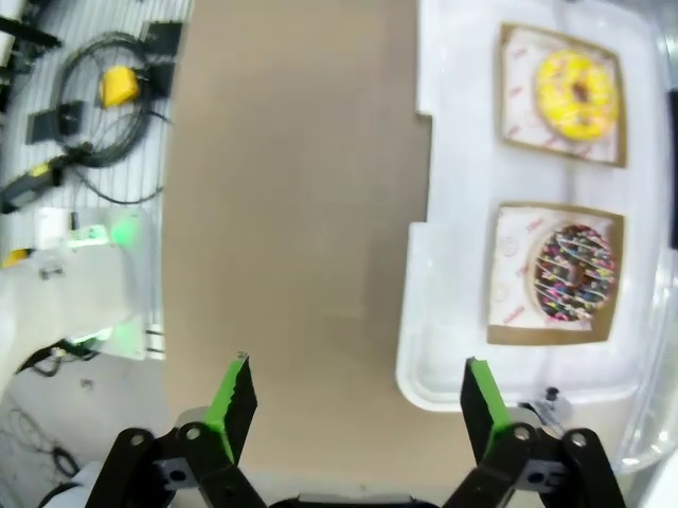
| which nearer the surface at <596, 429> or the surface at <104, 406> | the surface at <596, 429> |
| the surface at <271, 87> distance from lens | 351 mm |
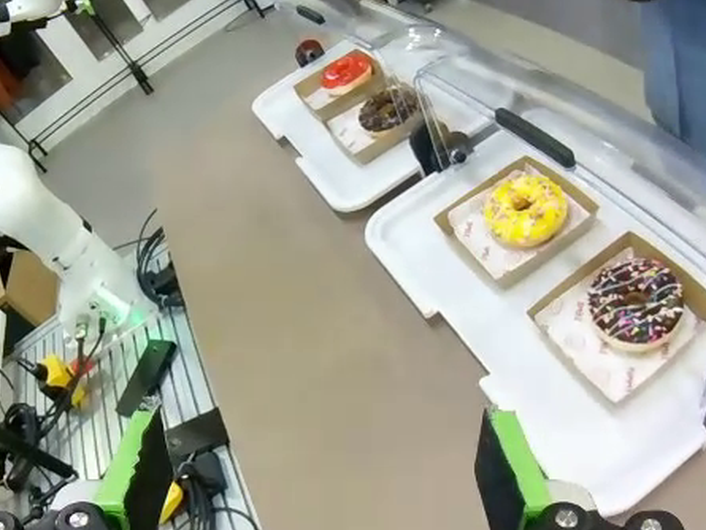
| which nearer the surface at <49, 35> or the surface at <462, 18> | the surface at <462, 18> |
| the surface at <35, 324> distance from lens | 2422 mm |
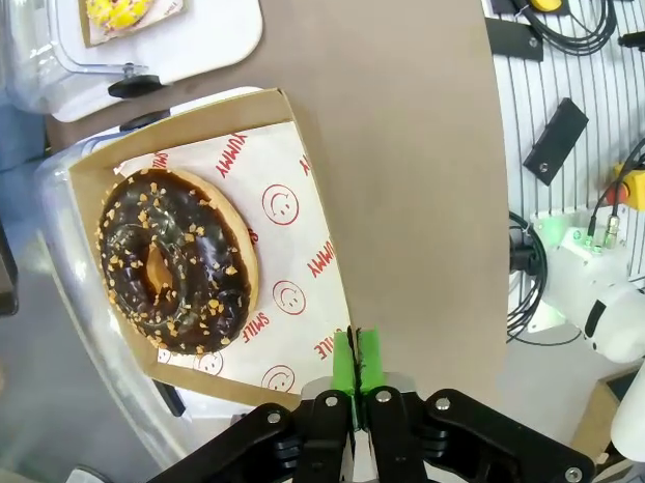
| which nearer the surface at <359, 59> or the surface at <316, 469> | the surface at <316, 469> |
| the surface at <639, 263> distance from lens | 613 mm |
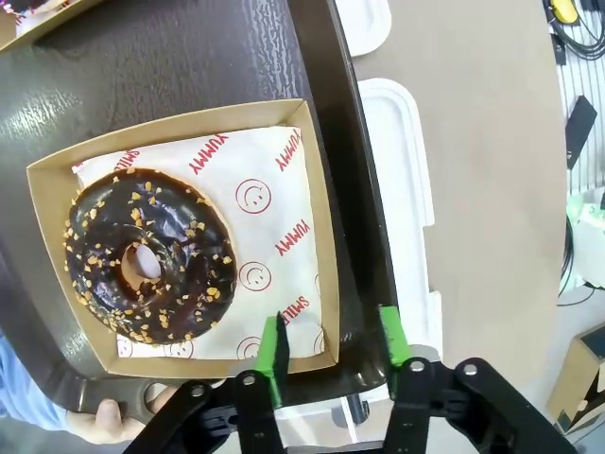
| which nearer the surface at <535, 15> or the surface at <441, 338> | the surface at <535, 15> |
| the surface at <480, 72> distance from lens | 353 mm |
